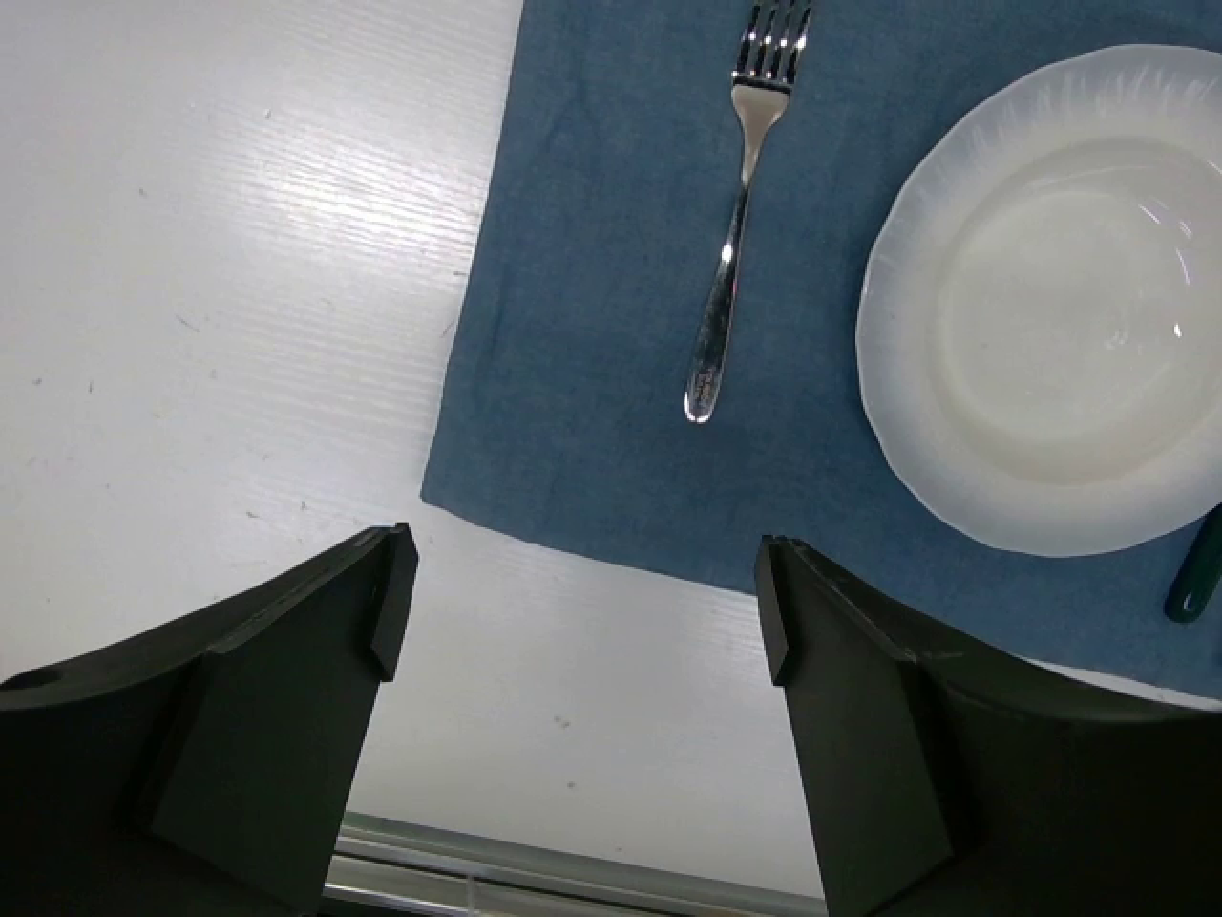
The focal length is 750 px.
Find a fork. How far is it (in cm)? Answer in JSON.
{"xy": [774, 37], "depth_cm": 30.7}
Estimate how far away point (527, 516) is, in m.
0.360
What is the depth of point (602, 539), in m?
0.365
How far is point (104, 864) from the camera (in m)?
0.068
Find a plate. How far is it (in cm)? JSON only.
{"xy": [1041, 314], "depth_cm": 33.9}
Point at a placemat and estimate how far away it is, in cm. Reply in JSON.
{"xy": [566, 447], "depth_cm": 35.1}
